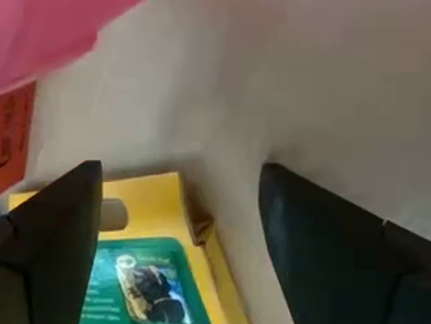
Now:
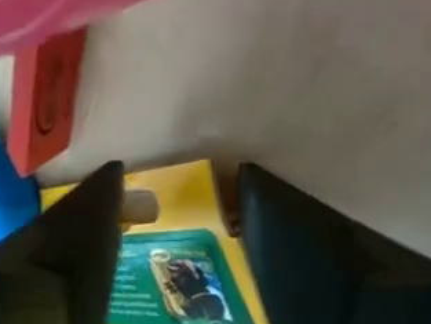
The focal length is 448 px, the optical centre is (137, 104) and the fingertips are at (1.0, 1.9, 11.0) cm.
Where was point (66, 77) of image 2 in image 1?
[20, 116]
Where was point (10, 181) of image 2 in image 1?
out of view
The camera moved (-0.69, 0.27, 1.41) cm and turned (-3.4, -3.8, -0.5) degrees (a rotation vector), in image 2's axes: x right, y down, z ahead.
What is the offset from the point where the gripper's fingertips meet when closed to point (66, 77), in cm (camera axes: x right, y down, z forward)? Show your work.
Match in image 1: (20, 116)
Lens distortion: small
Without the rotation = (20, 116) rotated by (3.4, 3.8, 0.5) degrees = (51, 89)
Shift in x = 51 - 66 = -15 px
Pixels from centre = 51 - 137 = -86 px
Depth = (focal length * move right - pixels from centre * move ahead) / shift = (448 * (-0.69) - (-86) * 1.41) / (-15) = (-309.12 - (-121.26)) / (-15) = -187.86 / (-15) = 12.5 cm
Right of the camera = (x - centre x) * depth / focal length = (66 - 137) * 12.5 / 448 = -2.0 cm
Down from the camera = (y - centre y) * depth / focal length = (77 - 104) * 12.5 / 448 = -0.8 cm
Offset = (right, down, depth) - fingertips = (-2.0, -0.8, 12.5) - (1.0, 1.9, 11.0) = (-3.0, -2.7, 1.5) cm
Would closing now pinch that exact spot? no
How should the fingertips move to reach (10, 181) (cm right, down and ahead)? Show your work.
Match in image 1: out of view, so can't triangulate
Depth: about 14.3 cm
Right of the camera = (x - centre x) * depth / focal length = (10 - 137) * 14.3 / 448 = -4.1 cm
Down from the camera = (y - centre y) * depth / focal length = (181 - 104) * 14.3 / 448 = 2.5 cm
Offset = (right, down, depth) - fingertips = (-4.1, 2.5, 14.3) - (1.0, 1.9, 11.0) = (-5.1, 0.6, 3.3) cm
Would closing now pinch that exact spot? no
